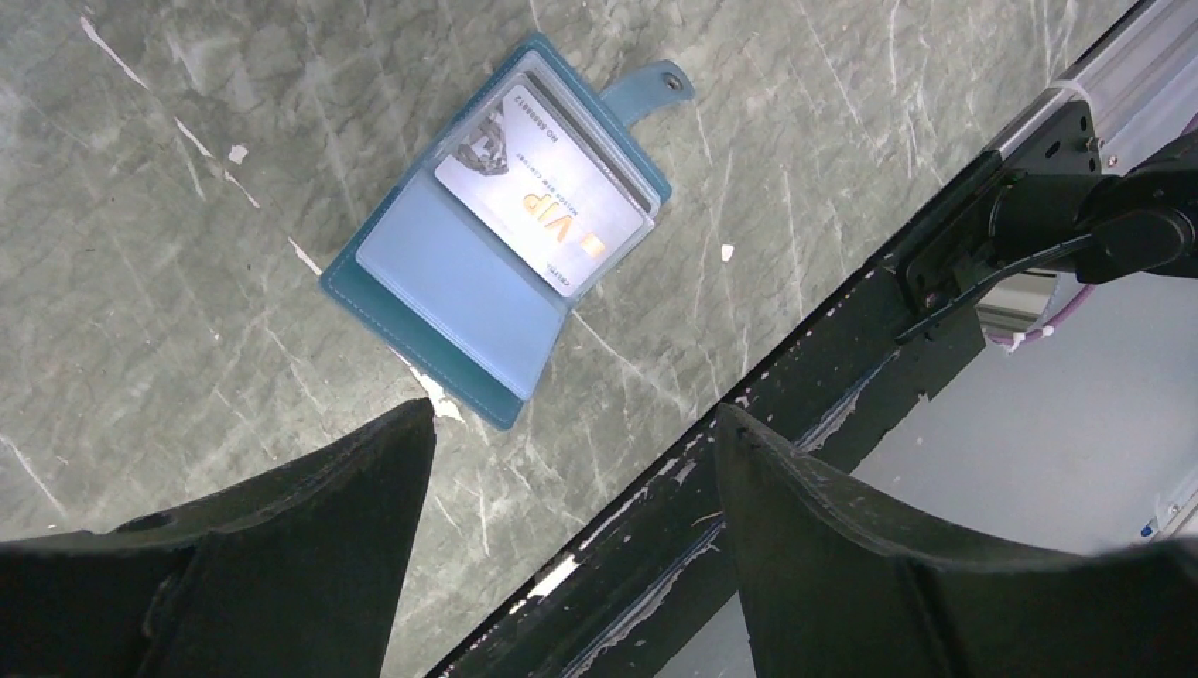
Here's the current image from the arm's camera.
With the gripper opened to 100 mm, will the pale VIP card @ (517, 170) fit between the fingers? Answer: Yes
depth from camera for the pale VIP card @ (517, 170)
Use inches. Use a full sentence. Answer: The camera sees the pale VIP card @ (517, 170) at a depth of 10.7 in.
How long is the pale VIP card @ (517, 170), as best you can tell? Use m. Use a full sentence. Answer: Judging from the image, the pale VIP card @ (517, 170) is about 0.083 m long.
